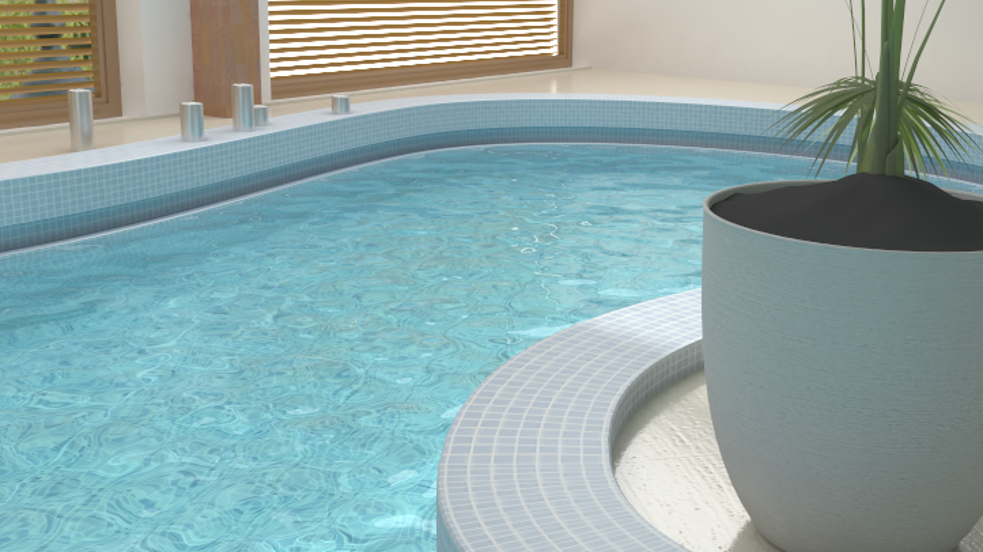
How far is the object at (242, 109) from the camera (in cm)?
672.0
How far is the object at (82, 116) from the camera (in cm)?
633.4
